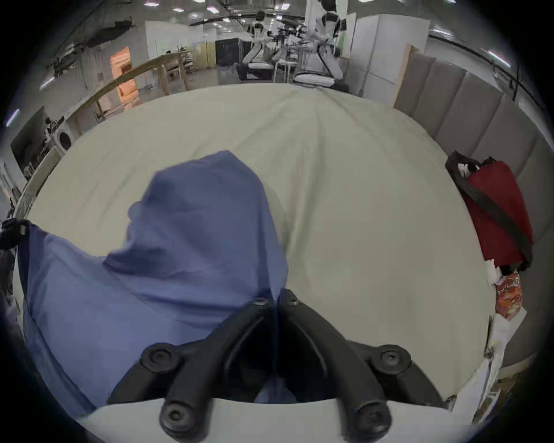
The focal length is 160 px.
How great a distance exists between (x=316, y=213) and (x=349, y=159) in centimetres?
11.9

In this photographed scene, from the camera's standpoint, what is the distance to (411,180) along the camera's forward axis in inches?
8.08

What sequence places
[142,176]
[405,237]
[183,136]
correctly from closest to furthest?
[405,237] → [142,176] → [183,136]

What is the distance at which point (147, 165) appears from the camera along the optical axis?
0.627 feet

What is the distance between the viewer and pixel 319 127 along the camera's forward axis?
0.863 feet

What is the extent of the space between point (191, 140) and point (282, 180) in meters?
0.175

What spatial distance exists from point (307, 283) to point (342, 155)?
18.9 centimetres

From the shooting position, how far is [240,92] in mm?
407

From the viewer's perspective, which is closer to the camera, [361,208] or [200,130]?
[361,208]

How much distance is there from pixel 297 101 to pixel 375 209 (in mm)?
364

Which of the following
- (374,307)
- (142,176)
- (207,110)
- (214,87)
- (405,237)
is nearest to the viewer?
(374,307)

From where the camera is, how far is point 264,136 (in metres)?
0.231

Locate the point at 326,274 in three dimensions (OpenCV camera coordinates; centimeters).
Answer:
(4.1, 4.3, 12.6)

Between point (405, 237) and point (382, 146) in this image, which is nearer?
point (405, 237)

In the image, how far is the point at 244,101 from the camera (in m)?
0.340

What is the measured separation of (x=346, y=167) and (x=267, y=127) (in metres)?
0.147

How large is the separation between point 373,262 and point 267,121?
0.279 meters

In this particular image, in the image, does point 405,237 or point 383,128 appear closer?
point 405,237

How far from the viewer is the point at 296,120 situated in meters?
0.274

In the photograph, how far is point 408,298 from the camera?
113 mm

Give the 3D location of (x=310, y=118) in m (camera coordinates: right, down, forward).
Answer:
(0.067, -0.212, 0.288)

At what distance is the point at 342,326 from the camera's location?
10.3 cm

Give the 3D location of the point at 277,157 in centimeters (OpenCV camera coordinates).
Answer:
(0.0, -8.3, 20.1)
